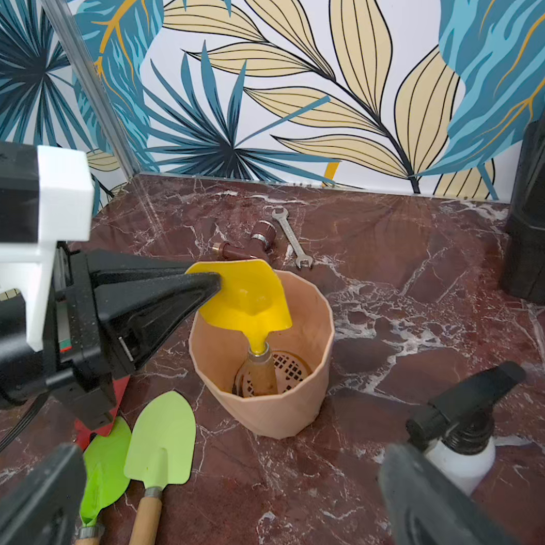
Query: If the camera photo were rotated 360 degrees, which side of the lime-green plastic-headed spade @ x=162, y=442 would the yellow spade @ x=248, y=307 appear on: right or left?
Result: right
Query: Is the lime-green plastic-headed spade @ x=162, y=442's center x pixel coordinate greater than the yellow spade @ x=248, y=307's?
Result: no
